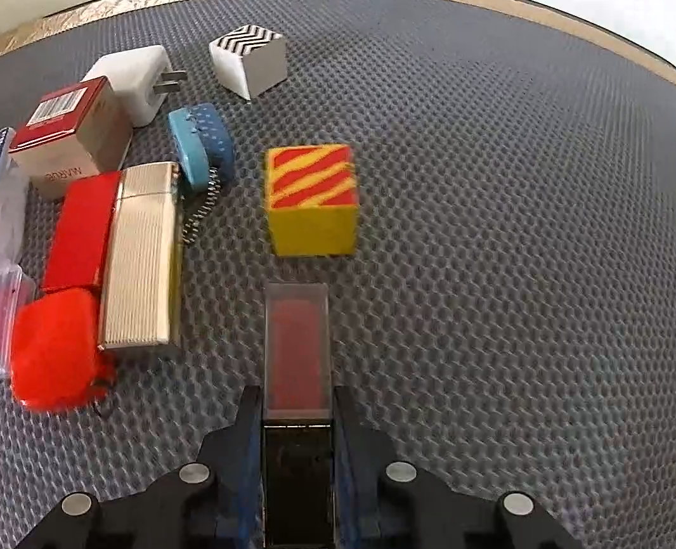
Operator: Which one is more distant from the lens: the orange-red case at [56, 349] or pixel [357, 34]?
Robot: pixel [357, 34]
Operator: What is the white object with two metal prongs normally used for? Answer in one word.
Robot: Charging
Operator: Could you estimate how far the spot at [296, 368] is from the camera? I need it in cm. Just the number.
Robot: 10.7
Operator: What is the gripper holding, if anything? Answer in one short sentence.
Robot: It is holding a rectangular item with a clear top, red inside and a black base.
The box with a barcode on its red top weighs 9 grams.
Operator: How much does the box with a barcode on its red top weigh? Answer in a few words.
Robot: 9 grams
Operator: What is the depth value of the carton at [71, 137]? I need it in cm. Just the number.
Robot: 13.1
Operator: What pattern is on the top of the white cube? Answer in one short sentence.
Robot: It has a black and white zigzag pattern.
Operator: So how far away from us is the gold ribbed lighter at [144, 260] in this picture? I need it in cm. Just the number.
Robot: 13.0
